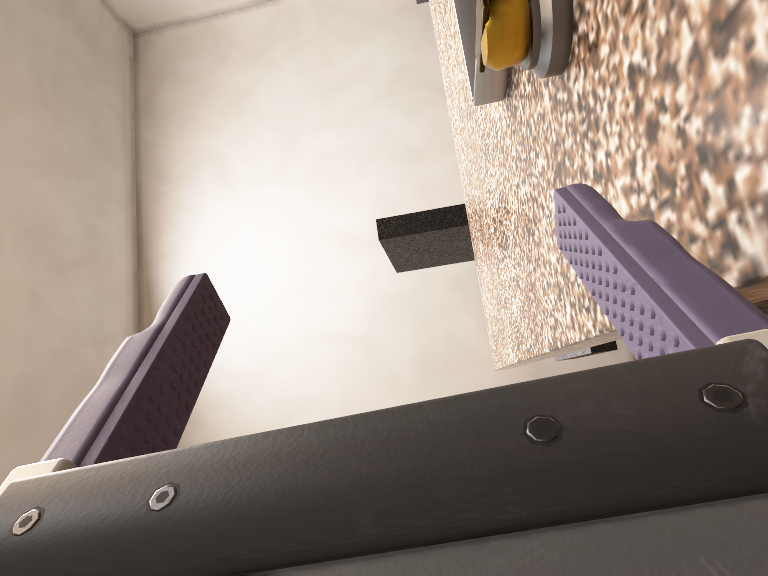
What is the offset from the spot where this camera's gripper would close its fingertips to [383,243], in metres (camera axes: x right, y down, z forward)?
(-0.001, -0.152, 1.573)

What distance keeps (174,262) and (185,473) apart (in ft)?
11.257

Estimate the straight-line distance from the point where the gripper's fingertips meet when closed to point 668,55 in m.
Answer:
0.114

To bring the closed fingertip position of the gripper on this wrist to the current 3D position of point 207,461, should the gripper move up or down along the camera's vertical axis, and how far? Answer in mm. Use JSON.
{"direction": "down", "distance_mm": 34}

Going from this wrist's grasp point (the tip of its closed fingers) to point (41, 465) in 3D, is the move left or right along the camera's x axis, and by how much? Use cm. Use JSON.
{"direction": "left", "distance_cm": 6.3}

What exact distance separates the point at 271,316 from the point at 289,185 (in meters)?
0.887

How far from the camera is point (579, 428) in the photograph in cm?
5.7

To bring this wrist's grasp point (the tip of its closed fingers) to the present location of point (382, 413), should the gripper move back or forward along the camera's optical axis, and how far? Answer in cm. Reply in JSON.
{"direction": "back", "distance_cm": 8.6}

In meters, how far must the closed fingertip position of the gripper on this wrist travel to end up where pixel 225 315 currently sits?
0.055

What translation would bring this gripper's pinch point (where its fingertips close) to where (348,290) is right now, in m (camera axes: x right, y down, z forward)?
(-0.221, 0.025, 2.824)

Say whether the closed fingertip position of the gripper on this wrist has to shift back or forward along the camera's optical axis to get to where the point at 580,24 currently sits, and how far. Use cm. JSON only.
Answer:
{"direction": "forward", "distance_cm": 7.2}

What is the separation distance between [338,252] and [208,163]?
3.819 feet

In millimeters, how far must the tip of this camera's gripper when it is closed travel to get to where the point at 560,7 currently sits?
172

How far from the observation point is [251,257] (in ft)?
10.239

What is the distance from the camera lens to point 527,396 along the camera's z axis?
0.205 ft

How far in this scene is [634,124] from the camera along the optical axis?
0.185 metres

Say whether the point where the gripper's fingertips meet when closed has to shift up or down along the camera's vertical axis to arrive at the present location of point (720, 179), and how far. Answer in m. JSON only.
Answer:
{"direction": "up", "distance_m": 0.022}

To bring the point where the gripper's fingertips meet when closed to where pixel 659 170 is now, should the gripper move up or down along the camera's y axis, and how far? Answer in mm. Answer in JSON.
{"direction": "up", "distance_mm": 33}

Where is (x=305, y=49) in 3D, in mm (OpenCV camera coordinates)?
(-557, -1693, 3371)

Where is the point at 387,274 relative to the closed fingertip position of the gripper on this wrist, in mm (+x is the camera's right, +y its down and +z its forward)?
(23, -75, 2806)
